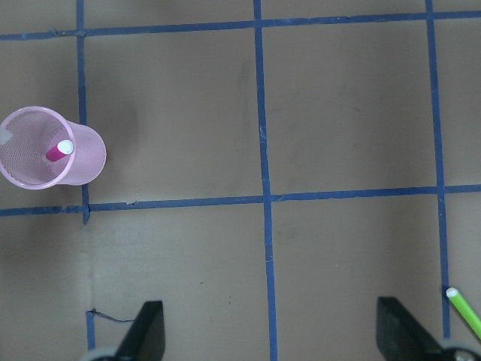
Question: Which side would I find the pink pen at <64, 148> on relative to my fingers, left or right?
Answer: That's left.

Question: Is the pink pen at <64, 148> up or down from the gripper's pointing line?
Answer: Go up.

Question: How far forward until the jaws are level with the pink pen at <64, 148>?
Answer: Estimated 21.1 centimeters.

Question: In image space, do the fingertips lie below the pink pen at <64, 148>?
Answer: Yes.

